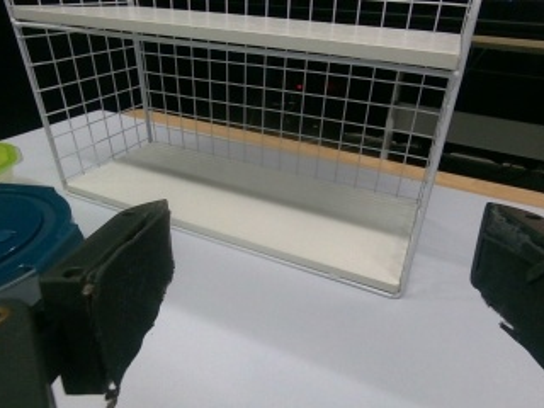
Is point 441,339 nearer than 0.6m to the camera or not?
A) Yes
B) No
A)
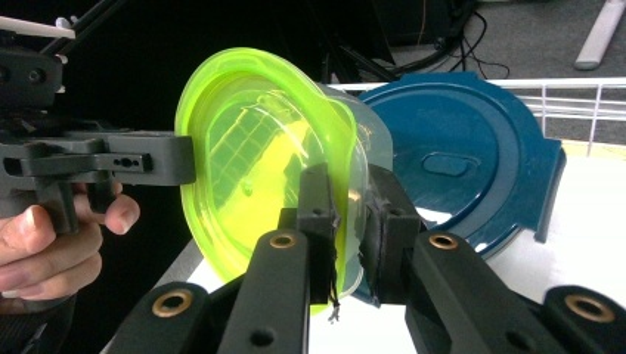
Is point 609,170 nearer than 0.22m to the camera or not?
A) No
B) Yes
A)
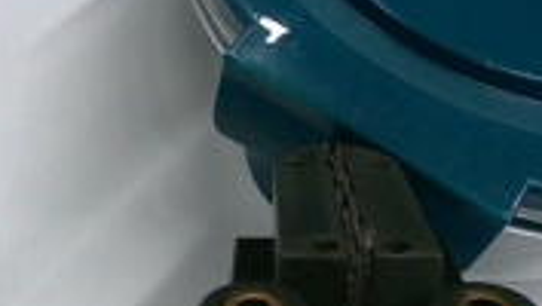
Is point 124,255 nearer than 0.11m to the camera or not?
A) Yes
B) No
B)
